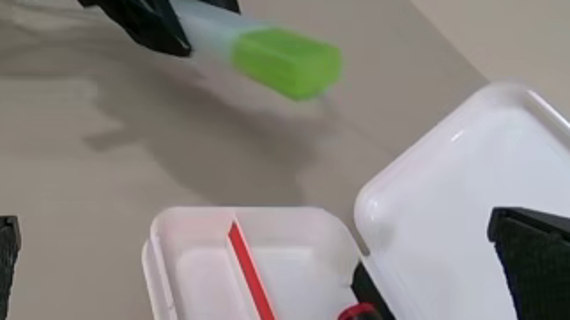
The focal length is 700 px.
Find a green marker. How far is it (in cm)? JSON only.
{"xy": [300, 66], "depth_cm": 25.7}
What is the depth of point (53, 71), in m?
0.393
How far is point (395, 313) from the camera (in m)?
0.261
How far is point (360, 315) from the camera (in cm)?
25.7
